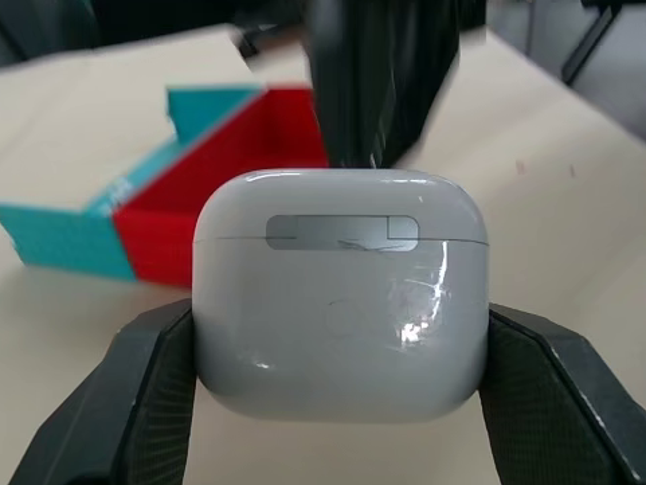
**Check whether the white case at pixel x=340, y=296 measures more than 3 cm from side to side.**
Yes

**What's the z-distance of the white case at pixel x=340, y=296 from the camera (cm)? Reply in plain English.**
I'd estimate 8.7 cm.

